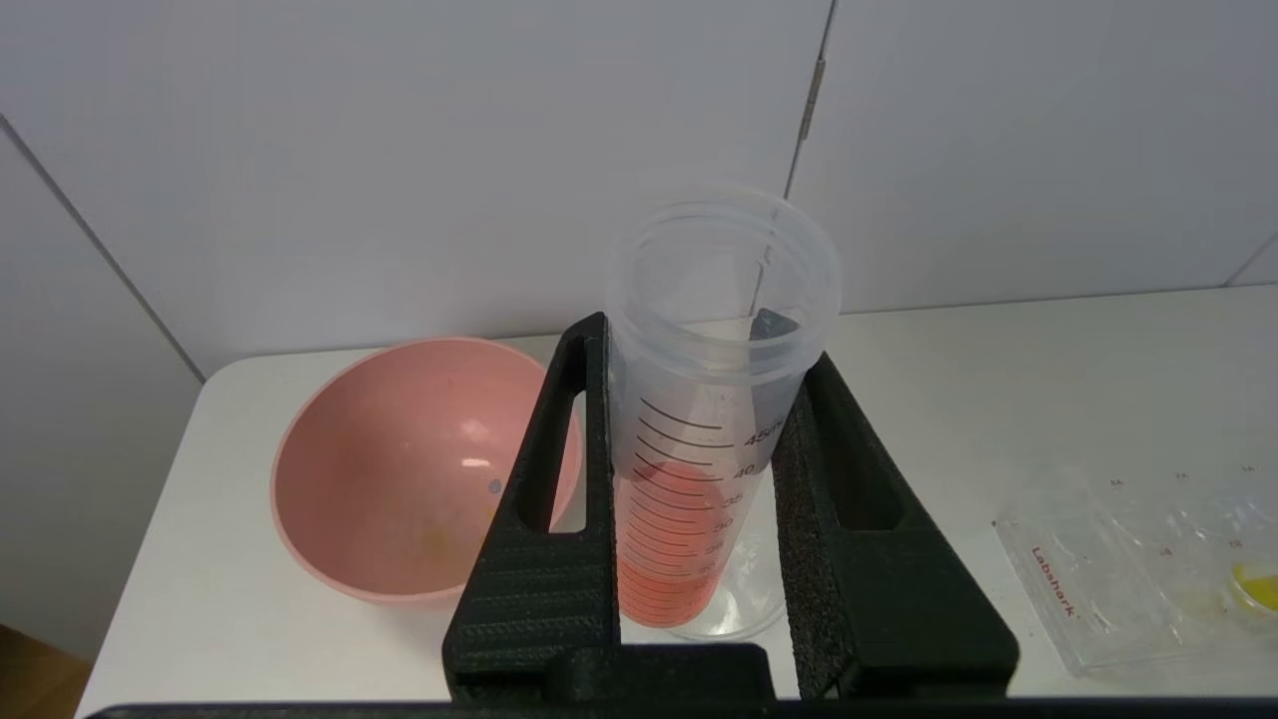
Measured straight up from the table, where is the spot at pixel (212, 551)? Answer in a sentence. It's 0.0 cm up.
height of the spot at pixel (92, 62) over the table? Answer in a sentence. It's 21.4 cm up.
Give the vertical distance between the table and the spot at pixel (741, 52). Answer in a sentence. Its height is 20.5 cm.
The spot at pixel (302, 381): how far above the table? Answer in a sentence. Its height is 0.0 cm.
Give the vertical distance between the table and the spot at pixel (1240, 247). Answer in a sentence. It's 4.1 cm up.
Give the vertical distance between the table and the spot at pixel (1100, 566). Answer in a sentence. Its height is 4.9 cm.
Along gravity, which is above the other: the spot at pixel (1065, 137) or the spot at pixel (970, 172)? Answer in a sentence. It's the spot at pixel (1065, 137).
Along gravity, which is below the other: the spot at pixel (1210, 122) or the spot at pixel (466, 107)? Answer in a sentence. It's the spot at pixel (1210, 122).
